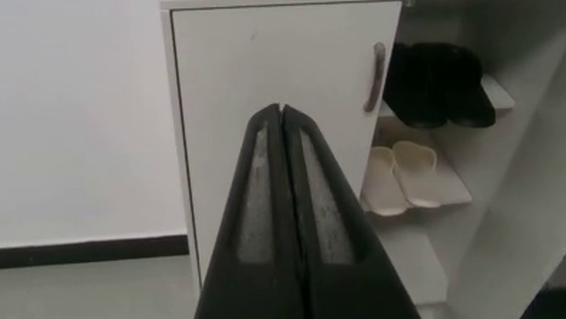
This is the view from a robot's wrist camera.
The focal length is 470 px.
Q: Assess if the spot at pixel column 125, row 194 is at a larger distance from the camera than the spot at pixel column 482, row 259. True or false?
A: true
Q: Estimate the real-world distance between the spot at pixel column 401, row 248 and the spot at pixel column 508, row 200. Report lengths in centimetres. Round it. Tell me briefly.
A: 29 cm or so.
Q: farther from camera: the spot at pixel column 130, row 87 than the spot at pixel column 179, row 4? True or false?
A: true
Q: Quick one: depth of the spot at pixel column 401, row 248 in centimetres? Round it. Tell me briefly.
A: Roughly 97 cm from the viewpoint.
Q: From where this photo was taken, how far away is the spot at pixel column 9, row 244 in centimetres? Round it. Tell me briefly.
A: That's 97 cm.
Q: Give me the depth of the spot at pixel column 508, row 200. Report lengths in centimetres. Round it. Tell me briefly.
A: Depth: 72 cm.
